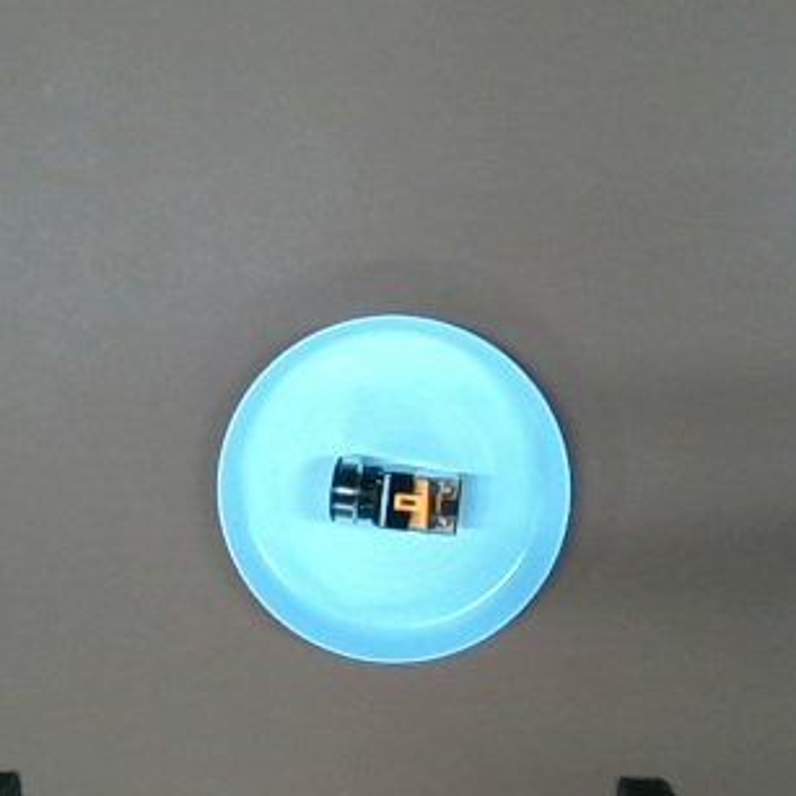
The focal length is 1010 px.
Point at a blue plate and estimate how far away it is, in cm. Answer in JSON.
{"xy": [322, 574], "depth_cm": 55.4}
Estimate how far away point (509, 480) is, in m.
0.538
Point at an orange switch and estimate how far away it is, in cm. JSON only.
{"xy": [400, 499], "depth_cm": 51.1}
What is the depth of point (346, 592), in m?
0.555
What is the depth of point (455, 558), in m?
0.547
